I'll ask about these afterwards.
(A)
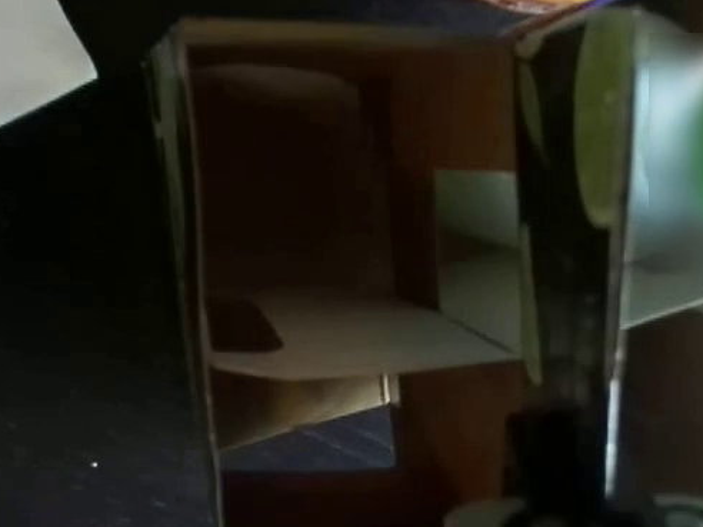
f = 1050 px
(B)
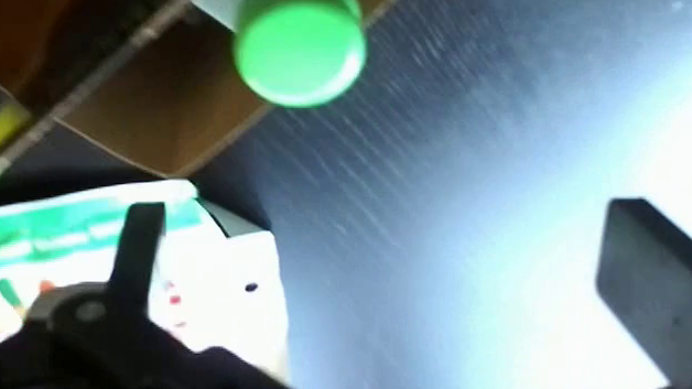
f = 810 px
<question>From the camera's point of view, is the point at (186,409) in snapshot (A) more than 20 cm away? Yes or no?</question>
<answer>Yes.</answer>
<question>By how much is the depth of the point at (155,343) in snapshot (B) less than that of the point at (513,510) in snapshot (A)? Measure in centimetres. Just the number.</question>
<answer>3.3</answer>
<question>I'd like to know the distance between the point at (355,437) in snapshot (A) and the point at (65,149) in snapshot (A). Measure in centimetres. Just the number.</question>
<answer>12.2</answer>
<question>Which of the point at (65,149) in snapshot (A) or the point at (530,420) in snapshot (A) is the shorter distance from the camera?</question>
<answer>point at (530,420) in snapshot (A)</answer>
